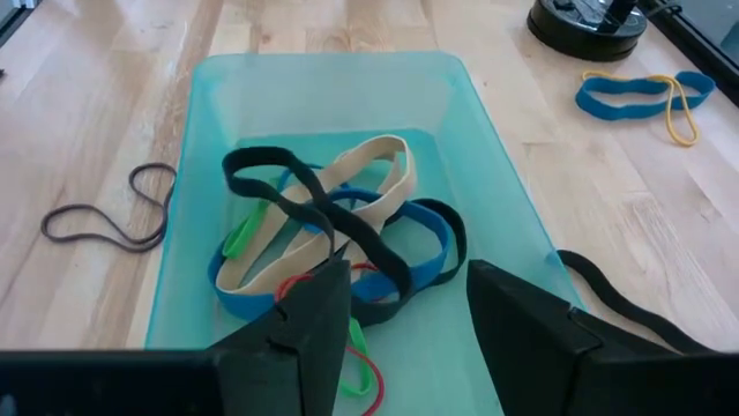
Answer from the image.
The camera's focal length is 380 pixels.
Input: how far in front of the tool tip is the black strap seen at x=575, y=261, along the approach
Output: 0.129 metres
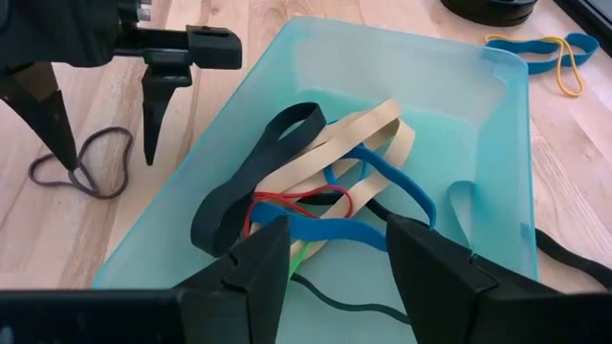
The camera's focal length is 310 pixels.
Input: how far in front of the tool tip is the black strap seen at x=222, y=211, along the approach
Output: 0.068 metres
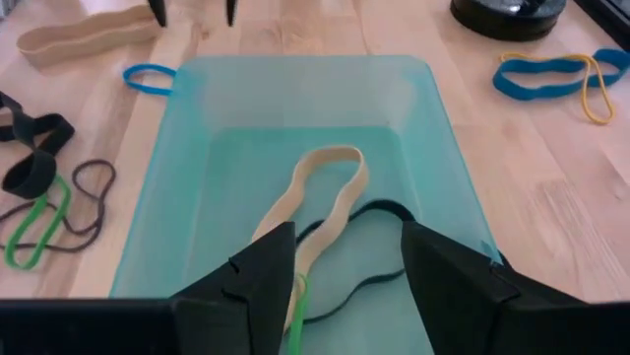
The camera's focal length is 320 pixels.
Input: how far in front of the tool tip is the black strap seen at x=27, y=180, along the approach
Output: 0.112 metres
